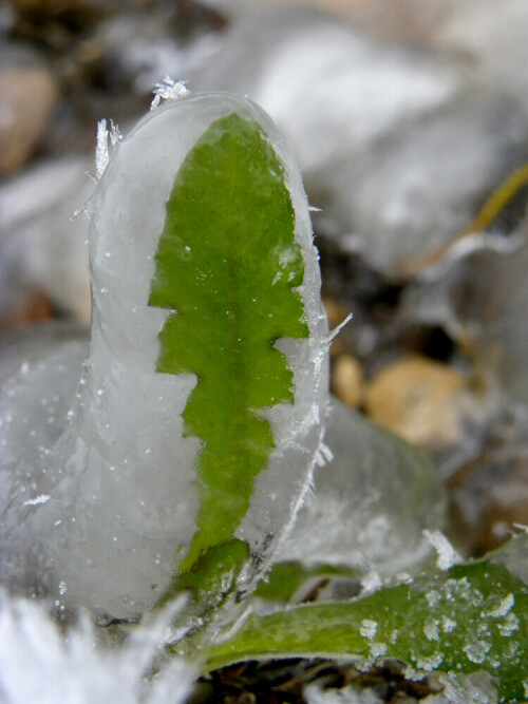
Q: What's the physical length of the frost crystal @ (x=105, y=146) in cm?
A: About 1.1 cm.
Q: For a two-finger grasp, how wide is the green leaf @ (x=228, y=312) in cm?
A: That'd be about 1.7 cm.
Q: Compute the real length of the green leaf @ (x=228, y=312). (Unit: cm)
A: Looks like 4.7 cm.
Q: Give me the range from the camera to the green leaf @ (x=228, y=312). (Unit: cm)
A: Roughly 12.8 cm from the viewpoint.
